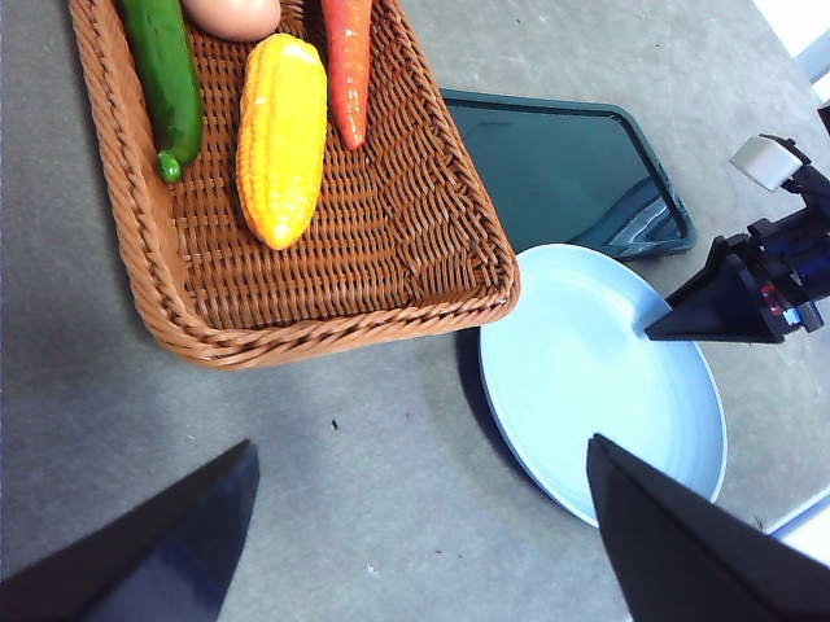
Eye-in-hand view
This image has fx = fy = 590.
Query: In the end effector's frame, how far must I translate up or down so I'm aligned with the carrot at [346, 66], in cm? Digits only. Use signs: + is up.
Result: 8.6
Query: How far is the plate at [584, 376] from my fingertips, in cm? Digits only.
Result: 30.8
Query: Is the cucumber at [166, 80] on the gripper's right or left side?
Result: left
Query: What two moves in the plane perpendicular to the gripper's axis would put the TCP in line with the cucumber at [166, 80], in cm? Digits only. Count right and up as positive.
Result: (-13.8, 7.6)
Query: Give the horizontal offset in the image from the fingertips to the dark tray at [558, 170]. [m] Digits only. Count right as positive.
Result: 0.113
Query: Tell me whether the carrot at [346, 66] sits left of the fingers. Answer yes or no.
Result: yes
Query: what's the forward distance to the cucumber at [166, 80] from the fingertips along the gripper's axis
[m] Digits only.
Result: 0.232
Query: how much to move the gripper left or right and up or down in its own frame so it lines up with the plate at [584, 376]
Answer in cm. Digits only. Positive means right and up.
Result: (11.0, -11.5)
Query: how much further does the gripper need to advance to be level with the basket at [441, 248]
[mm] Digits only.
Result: 239
